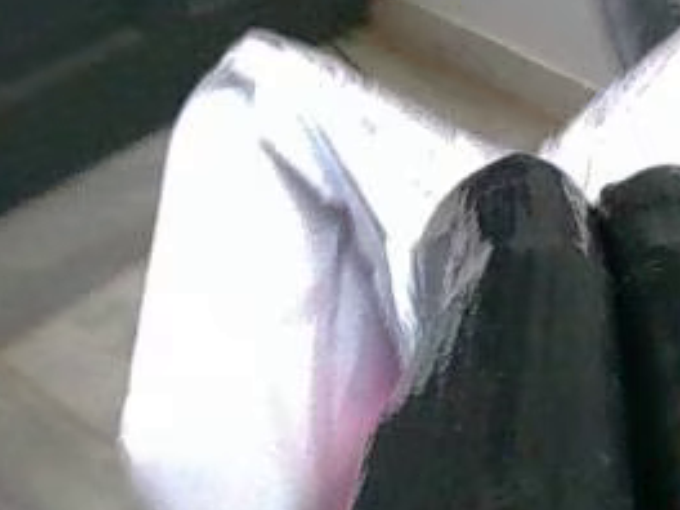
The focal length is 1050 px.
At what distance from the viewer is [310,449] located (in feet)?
0.362

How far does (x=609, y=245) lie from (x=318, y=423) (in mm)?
40

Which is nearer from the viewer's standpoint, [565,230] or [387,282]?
[565,230]

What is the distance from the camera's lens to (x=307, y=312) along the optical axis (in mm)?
114

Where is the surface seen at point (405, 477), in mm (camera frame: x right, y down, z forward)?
(4, 13, 62)

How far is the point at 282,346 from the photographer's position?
0.377 feet

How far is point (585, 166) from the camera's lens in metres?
0.102

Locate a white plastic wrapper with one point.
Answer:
(297, 325)

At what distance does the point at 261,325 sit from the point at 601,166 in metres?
0.040

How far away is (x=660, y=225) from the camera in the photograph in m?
0.081

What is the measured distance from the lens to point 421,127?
111 mm

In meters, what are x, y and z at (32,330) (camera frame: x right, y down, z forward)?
(-0.295, 0.072, 1.092)

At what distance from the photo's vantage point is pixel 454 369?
66mm

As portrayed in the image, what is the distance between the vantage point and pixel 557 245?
74mm

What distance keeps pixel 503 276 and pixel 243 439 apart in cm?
5.3
